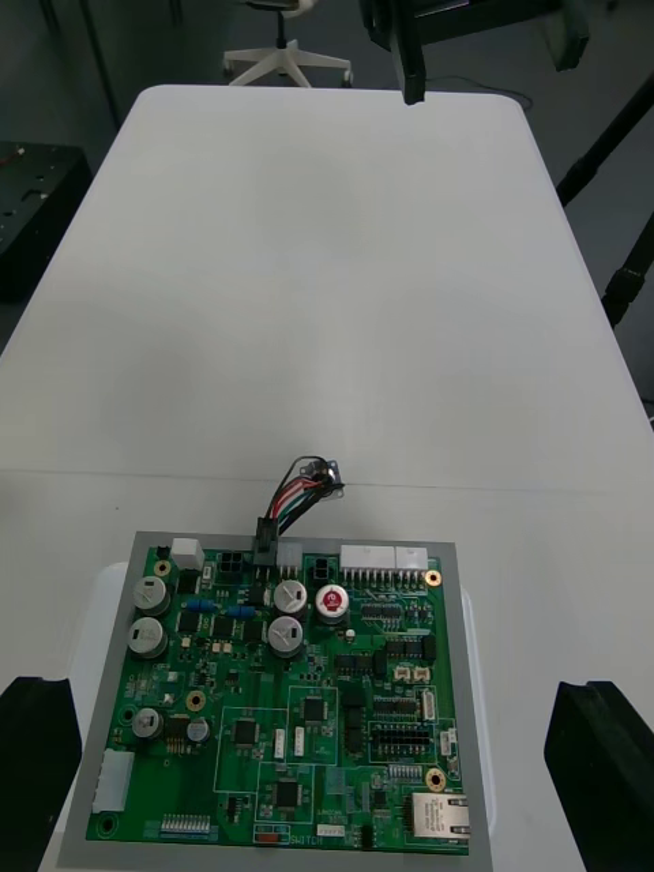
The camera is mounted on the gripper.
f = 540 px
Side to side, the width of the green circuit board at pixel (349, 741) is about 173 millimetres.
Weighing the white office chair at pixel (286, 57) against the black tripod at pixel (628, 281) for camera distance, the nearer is the black tripod.
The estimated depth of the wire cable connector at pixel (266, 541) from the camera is 307 millimetres.
